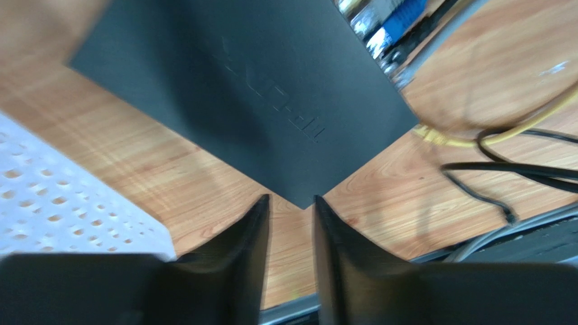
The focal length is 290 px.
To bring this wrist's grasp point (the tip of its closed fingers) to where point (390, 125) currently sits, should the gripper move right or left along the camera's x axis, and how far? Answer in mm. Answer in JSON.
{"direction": "right", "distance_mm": 61}

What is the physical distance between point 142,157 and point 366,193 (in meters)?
0.179

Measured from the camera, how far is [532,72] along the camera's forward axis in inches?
8.22

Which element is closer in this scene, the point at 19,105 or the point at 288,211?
the point at 19,105

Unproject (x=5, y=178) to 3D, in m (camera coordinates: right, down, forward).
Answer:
(-0.168, 0.008, 0.170)

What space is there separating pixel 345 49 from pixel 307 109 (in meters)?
0.037

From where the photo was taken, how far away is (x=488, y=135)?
9.52 inches

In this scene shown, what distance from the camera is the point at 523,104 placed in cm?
22.7

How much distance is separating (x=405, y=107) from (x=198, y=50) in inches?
4.71

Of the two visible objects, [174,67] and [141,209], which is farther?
[141,209]

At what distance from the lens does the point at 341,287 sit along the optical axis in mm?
63

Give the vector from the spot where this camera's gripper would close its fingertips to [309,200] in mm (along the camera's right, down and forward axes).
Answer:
(13, 7, 69)

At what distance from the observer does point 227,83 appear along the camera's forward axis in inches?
6.02

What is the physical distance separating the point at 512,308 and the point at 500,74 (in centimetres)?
22.7

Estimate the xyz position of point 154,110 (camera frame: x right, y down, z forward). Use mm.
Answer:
(-76, -30, 161)

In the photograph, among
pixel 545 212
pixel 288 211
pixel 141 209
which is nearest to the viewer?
pixel 141 209

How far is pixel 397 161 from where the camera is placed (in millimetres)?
240

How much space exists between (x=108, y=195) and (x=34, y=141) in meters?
0.052

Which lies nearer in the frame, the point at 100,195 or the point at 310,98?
the point at 310,98

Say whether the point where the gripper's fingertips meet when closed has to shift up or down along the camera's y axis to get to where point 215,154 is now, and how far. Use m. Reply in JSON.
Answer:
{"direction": "up", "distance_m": 0.026}

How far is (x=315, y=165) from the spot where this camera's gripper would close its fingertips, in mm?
52

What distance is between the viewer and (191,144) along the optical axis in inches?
7.53

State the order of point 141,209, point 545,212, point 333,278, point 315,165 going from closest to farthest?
point 333,278, point 315,165, point 141,209, point 545,212

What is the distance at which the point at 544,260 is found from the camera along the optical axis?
1.401 feet

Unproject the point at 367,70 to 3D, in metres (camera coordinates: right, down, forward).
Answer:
(0.039, -0.051, 0.155)

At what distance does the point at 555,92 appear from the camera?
8.88 inches

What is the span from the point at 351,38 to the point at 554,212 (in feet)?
1.236
